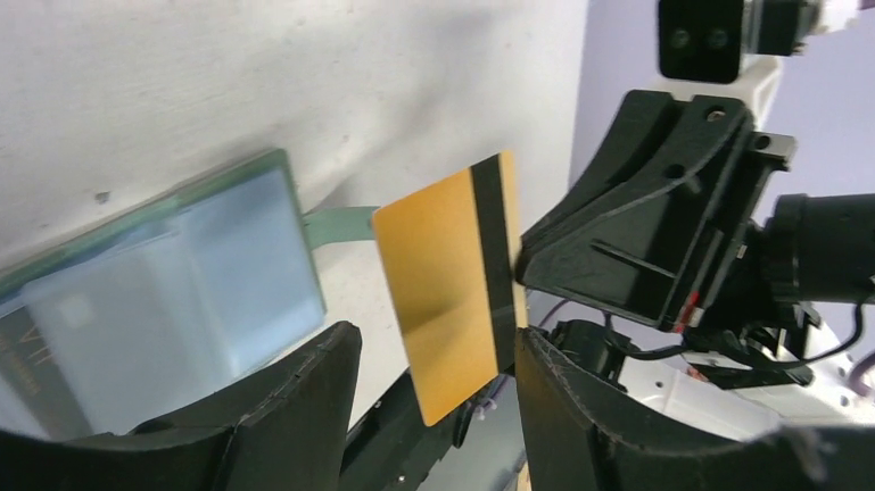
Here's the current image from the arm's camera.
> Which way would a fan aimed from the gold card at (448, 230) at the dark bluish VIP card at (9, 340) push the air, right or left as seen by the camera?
Left
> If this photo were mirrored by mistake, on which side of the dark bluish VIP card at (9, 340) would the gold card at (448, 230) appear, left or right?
Left
